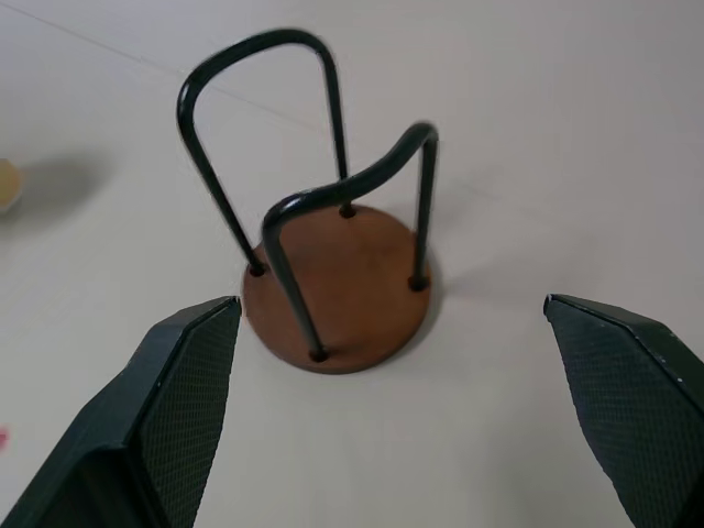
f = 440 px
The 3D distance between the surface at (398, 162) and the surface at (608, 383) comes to 0.078m.
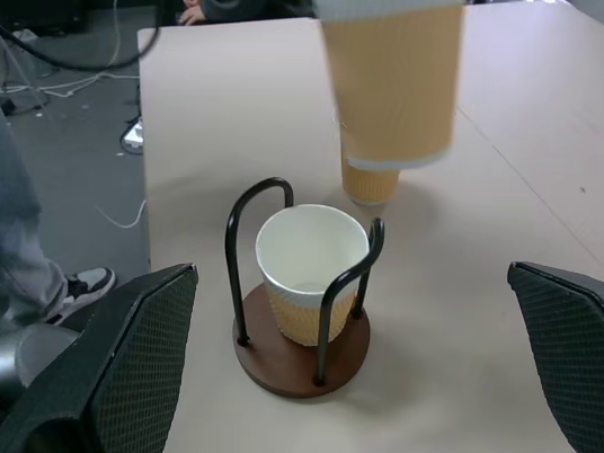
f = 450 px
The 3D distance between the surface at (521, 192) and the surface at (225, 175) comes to 0.314m.
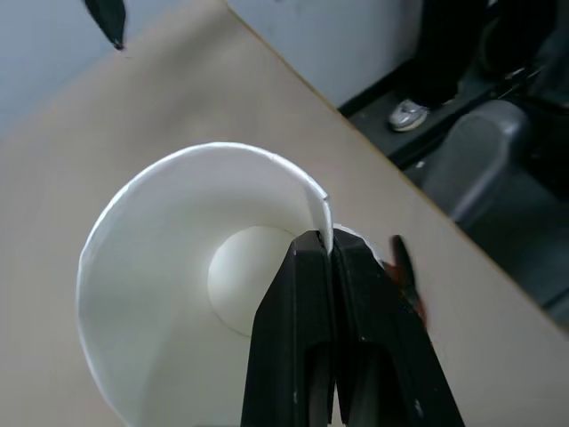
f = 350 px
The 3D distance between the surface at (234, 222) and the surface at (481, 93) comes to 1.125m.
